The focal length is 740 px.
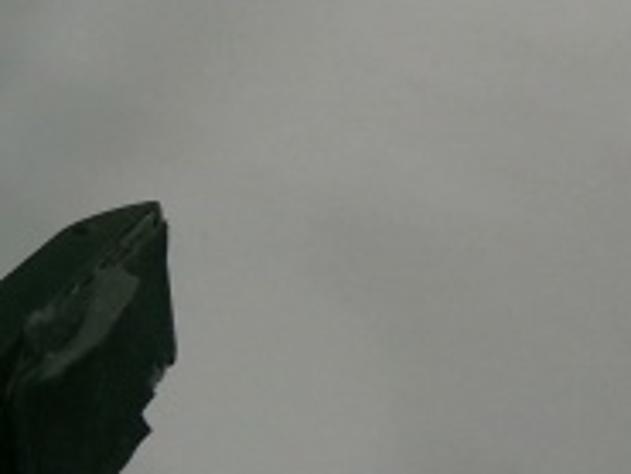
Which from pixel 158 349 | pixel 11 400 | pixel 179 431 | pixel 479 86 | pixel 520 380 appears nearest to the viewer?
pixel 11 400

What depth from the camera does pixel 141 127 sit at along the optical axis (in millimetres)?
297

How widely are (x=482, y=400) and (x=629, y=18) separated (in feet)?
0.486

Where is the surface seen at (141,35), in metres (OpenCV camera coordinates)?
(-0.073, -0.086, 0.322)

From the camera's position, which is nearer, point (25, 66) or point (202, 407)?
point (202, 407)

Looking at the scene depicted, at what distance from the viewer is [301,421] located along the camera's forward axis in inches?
8.76

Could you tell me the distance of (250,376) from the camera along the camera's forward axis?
23.4cm

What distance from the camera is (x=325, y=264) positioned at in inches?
9.61

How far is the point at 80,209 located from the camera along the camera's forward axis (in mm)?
286

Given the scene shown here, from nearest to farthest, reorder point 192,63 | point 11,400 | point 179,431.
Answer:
point 11,400 < point 179,431 < point 192,63

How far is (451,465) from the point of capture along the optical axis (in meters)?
0.203

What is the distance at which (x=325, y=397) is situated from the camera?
0.223m

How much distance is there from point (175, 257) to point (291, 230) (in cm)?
4.2

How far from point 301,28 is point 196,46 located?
45 mm

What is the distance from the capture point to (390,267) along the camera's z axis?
23.6 cm

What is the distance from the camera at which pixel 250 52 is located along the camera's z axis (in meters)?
0.299

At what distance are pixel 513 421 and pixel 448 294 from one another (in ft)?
0.140

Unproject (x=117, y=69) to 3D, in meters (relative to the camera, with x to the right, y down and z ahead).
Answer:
(-0.081, -0.070, 0.316)

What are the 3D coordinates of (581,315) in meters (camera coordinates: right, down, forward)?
(0.078, 0.023, 0.210)

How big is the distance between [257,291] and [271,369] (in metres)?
0.027

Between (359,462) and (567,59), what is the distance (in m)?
0.153

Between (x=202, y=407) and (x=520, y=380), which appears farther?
(x=202, y=407)

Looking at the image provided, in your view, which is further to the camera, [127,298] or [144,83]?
[144,83]
